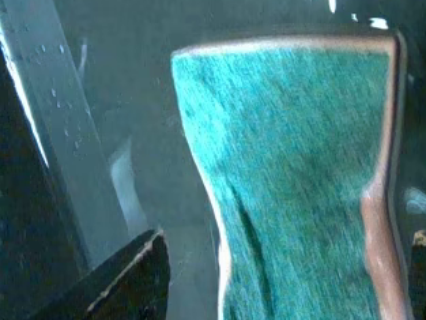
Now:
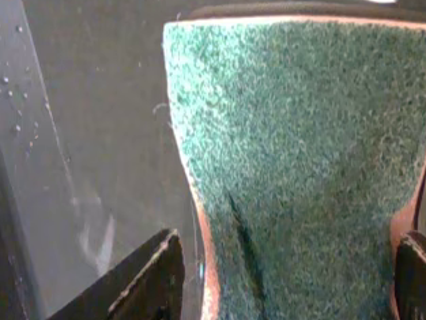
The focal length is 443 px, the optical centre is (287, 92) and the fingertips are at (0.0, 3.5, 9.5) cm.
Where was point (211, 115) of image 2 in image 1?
[213, 125]
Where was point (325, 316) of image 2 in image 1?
[308, 274]
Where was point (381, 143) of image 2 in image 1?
[342, 141]
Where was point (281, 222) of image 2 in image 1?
[269, 204]
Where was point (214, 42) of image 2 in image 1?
[211, 70]
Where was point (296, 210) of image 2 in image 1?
[279, 195]
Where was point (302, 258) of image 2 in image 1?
[287, 230]
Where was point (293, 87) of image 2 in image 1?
[271, 102]
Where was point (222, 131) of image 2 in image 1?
[222, 137]
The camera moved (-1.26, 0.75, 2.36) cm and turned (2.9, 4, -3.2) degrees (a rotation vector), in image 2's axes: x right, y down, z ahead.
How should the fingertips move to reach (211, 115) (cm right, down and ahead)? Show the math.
Same point in image 1: (213, 125)
Lens distortion: small
With the camera's turn undone = (213, 125) rotated by (-2.9, -4, 3.2) degrees = (178, 143)
Shift in x = 178 − 211 = -33 px
Pixels from centre = 178 − 287 = -109 px
Depth = (focal length × move right − pixels from centre × move ahead) ÷ shift = (443 × (-1.26) − (-109) × 2.36) ÷ (-33) = (-558.18 − (-257.24)) ÷ (-33) = -300.94 ÷ (-33) = 9.1 cm
Right of the camera = (x − centre x) × depth ÷ focal length = (211 − 287) × 9.1 ÷ 443 = -1.6 cm
Down from the camera = (y − centre y) × depth ÷ focal length = (115 − 92) × 9.1 ÷ 443 = 0.5 cm
Offset = (right, down, depth) − fingertips = (-1.6, 0.5, 9.1) − (0.0, 3.5, 9.5) = (-1.6, -3.0, -0.4) cm
If I closed now, would that point be between the fingertips? no
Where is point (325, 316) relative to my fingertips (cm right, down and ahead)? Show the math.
Same point in image 1: (308, 274)
Lens distortion: small
With the camera's turn undone = (308, 274) rotated by (-2.9, -4, 3.2) degrees = (266, 301)
Shift in x = 266 − 325 = -59 px
Pixels from centre = 266 − 287 = -21 px
Depth = (focal length × move right − pixels from centre × move ahead) ÷ shift = (443 × (-1.26) − (-21) × 2.36) ÷ (-59) = (-558.18 − (-49.56)) ÷ (-59) = -508.62 ÷ (-59) = 8.6 cm
Right of the camera = (x − centre x) × depth ÷ focal length = (325 − 287) × 8.6 ÷ 443 = 0.7 cm
Down from the camera = (y − centre y) × depth ÷ focal length = (316 − 92) × 8.6 ÷ 443 = 4.3 cm
Offset = (right, down, depth) − fingertips = (0.7, 4.3, 8.6) − (0.0, 3.5, 9.5) = (0.7, 0.8, -0.9) cm
If I closed now, would that point be between the fingertips? yes
